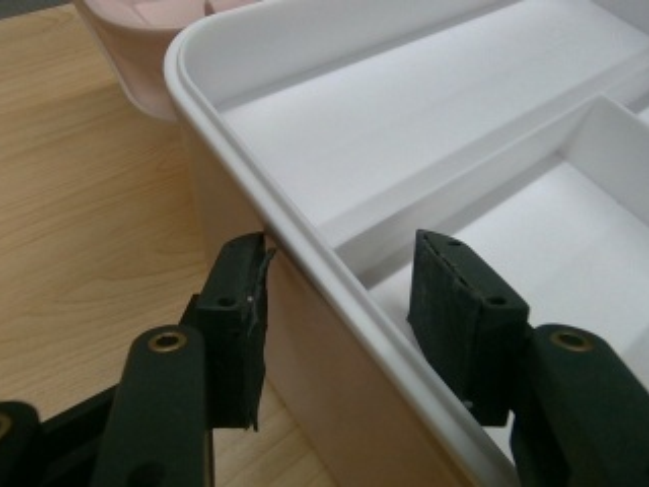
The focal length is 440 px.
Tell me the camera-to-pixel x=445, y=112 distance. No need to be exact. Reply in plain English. Around 154 millimeters.
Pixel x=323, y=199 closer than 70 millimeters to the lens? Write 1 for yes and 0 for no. 0
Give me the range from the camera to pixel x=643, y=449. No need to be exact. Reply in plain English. Somewhere near 48 millimeters.
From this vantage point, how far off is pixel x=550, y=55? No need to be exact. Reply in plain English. I'd estimate 186 millimeters.
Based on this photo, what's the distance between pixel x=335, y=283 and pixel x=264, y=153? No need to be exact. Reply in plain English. ~62 millimeters
